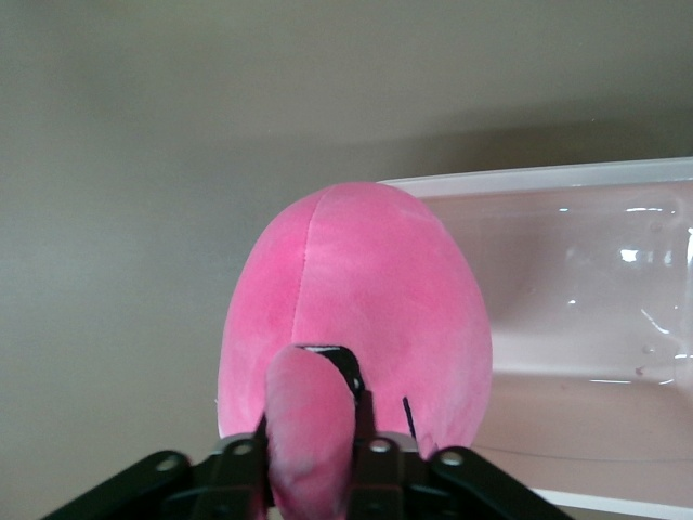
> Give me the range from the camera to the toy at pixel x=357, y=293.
About 176 mm
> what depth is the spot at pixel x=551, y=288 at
About 406 mm
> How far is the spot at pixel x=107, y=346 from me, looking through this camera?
About 586 mm
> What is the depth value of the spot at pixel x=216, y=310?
About 521 mm
